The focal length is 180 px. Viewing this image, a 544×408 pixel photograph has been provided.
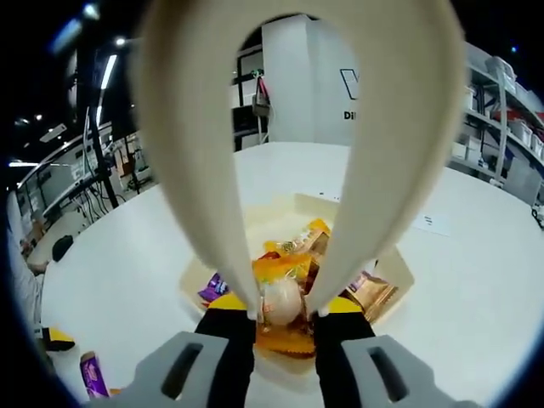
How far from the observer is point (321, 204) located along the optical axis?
0.24 m

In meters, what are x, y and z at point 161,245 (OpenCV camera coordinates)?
(-0.180, 0.050, 0.222)

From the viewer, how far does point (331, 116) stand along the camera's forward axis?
212.5 centimetres

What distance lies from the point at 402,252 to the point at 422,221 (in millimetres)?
102

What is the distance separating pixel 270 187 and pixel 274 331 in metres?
0.31

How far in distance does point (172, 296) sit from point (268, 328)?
12.5 cm

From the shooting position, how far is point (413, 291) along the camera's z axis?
0.13 meters

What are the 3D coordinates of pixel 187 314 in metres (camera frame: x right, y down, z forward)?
(-0.089, 0.097, 0.133)

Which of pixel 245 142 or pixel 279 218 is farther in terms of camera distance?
pixel 245 142

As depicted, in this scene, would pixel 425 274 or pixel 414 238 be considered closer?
pixel 425 274

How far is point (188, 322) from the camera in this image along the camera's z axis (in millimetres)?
125

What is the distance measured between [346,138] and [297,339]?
2.51 m

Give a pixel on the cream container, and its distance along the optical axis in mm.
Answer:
[280, 223], 247 mm

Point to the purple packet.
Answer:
(92, 374)

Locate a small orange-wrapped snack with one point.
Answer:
(280, 297)

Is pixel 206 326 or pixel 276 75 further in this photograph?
pixel 276 75

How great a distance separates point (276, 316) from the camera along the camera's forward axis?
9.2 cm

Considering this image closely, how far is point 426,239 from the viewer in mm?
194

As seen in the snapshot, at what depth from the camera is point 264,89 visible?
2017 millimetres

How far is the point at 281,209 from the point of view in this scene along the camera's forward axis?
25.2 centimetres
